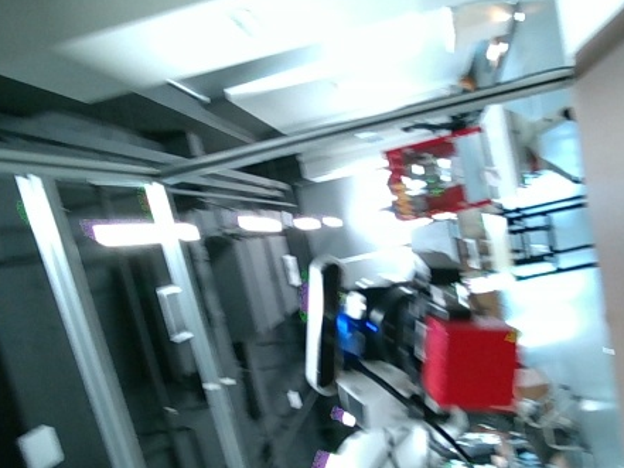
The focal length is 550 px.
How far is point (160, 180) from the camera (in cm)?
156.2
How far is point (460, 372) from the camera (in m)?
0.32
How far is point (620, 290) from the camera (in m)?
1.39
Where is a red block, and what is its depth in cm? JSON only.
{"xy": [471, 355], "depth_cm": 32.2}
